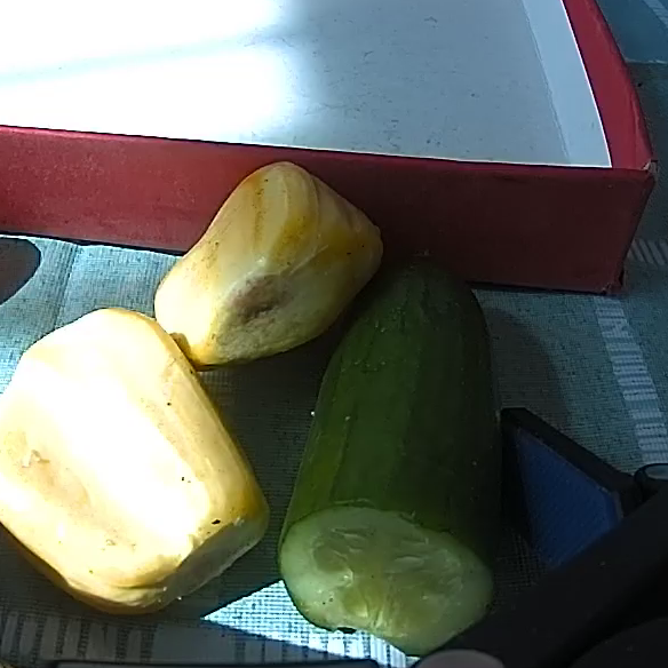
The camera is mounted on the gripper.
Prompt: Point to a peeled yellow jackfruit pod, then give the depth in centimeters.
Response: 117,487, 12.8 cm

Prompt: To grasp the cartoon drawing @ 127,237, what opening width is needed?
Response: not in the image

